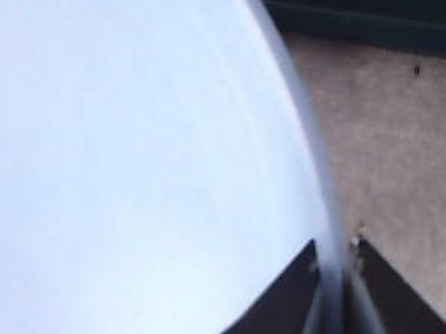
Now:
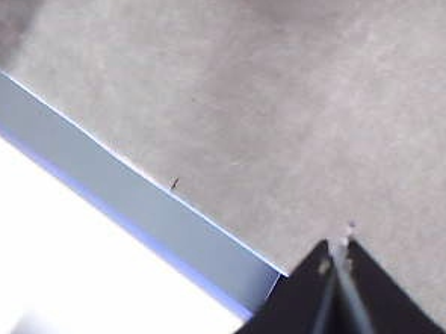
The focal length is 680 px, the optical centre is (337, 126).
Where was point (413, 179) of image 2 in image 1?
out of view
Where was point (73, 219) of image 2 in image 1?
out of view
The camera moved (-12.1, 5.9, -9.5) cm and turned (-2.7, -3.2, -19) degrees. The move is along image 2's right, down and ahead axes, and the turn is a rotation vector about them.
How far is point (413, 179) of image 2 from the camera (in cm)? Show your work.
Match in image 1: out of view, so can't triangulate
Depth ≈ 40.4 cm
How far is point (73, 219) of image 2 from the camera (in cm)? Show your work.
Match in image 1: out of view, so can't triangulate
Depth ≈ 51.1 cm
